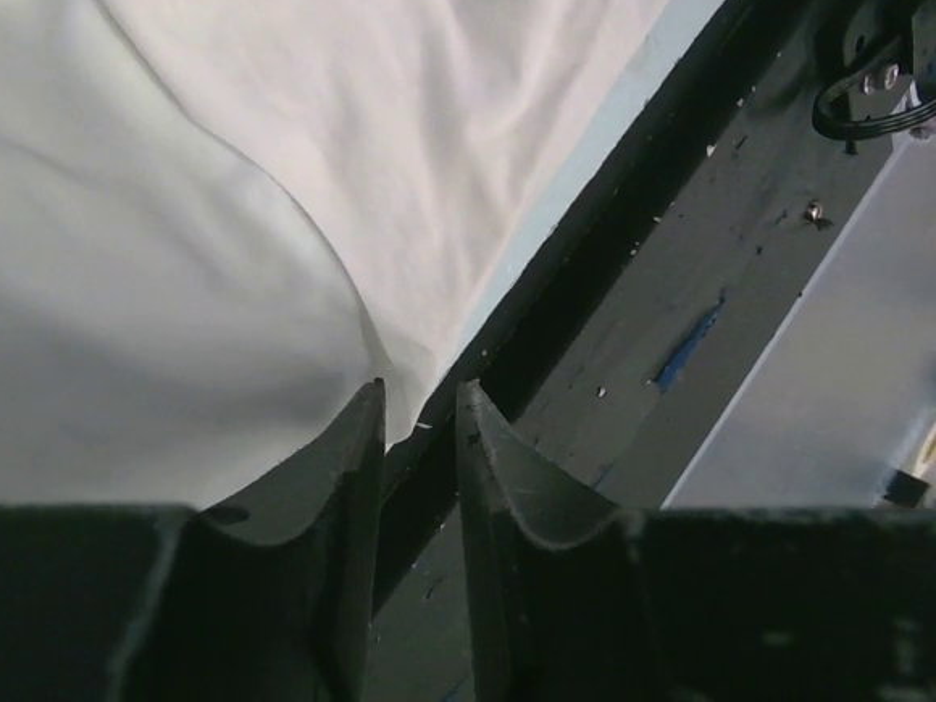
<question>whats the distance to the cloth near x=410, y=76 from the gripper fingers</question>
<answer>Approx. 7.2 cm</answer>
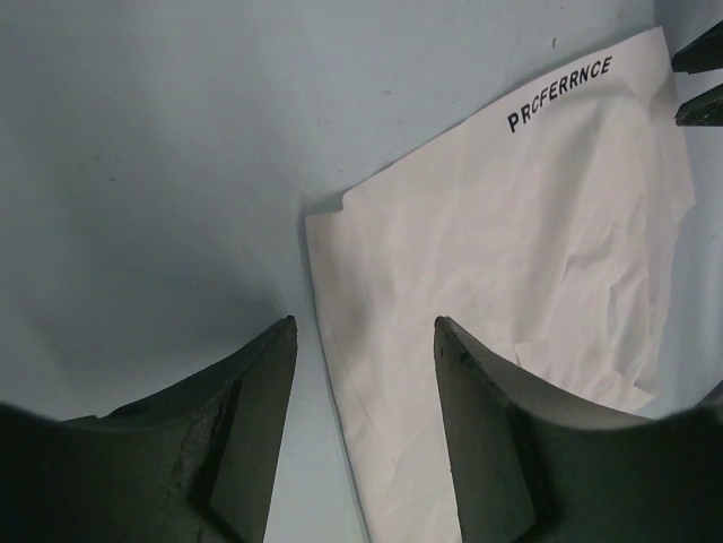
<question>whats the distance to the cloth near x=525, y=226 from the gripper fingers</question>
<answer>Approx. 10.9 cm</answer>
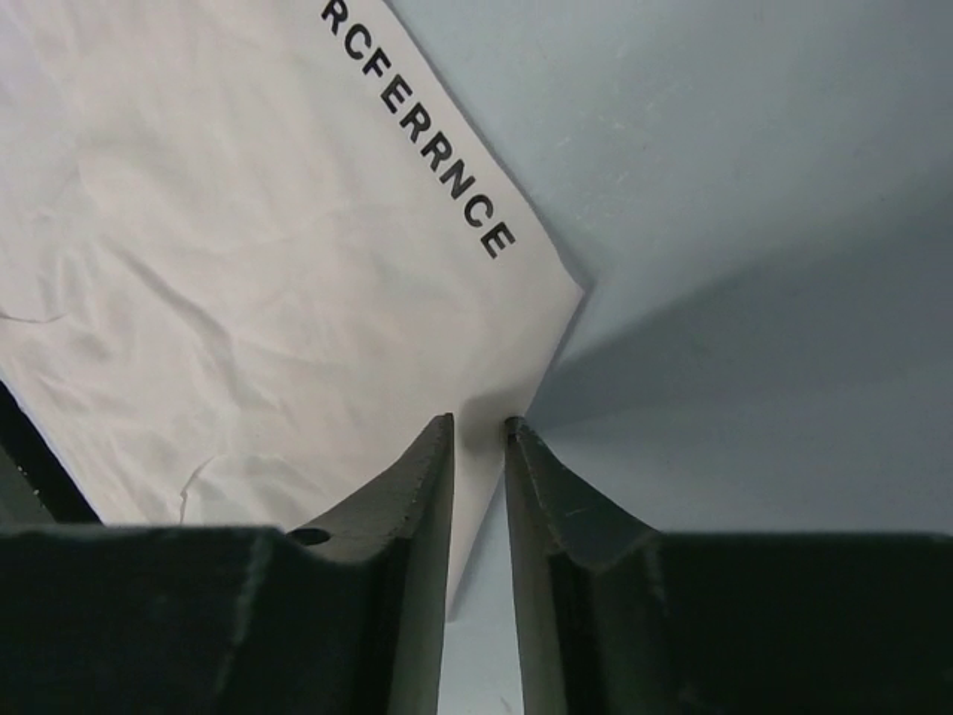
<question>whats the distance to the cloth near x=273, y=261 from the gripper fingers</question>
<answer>Approx. 7.8 cm</answer>
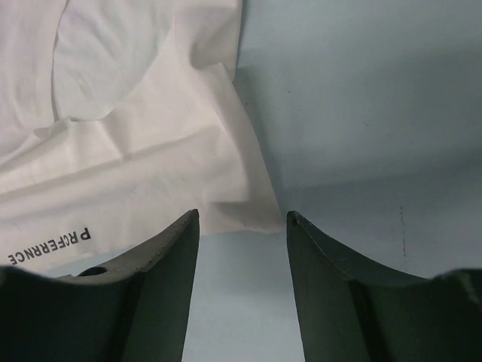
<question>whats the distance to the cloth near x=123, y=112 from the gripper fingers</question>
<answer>Approx. 8.7 cm</answer>
